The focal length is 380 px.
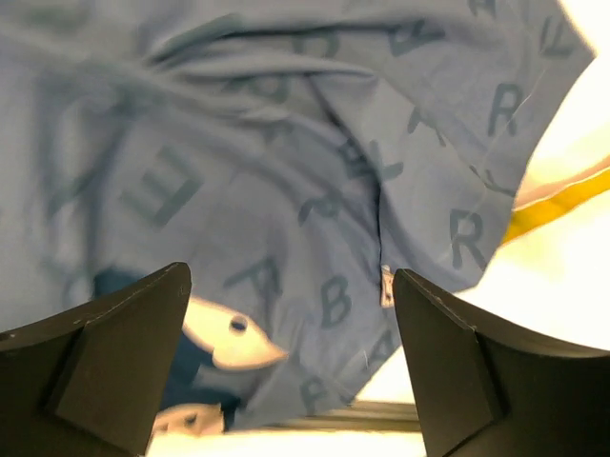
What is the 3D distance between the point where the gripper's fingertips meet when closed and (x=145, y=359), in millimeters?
61

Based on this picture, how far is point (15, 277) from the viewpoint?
0.920 ft

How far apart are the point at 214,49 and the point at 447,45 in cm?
22.4

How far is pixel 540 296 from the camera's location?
0.39 metres

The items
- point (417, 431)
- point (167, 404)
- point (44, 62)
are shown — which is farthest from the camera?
point (417, 431)

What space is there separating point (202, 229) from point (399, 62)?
0.24m

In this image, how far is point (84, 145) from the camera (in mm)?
269

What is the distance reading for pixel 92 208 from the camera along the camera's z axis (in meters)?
0.28

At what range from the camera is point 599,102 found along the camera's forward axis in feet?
1.51

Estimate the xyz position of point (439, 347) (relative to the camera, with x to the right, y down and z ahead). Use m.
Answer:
(0.035, 0.030, 0.097)

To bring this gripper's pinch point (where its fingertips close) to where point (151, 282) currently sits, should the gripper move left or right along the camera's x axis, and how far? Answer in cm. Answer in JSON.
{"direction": "left", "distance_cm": 4.4}

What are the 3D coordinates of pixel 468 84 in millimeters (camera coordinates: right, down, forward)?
(168, -152, 382)

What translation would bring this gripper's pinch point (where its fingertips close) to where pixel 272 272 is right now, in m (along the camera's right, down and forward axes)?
(-0.025, 0.022, 0.209)

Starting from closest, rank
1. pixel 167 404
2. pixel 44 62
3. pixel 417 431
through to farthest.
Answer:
pixel 44 62 < pixel 167 404 < pixel 417 431

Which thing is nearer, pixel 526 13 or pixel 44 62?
pixel 44 62

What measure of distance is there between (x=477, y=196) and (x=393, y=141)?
0.384 ft

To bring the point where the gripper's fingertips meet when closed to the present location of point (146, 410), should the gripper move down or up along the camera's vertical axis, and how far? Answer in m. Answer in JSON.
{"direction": "down", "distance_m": 0.037}

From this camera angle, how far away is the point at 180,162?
11.69 inches

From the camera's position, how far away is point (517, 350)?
0.07 m

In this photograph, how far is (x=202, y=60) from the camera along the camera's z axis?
0.28 m

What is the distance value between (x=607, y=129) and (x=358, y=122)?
15.43 inches

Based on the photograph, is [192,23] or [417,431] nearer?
[192,23]

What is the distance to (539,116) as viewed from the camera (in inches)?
17.00

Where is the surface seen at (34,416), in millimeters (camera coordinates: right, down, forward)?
(-49, 33, 67)

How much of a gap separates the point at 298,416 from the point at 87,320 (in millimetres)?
402

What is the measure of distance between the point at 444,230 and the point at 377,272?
9.3 cm
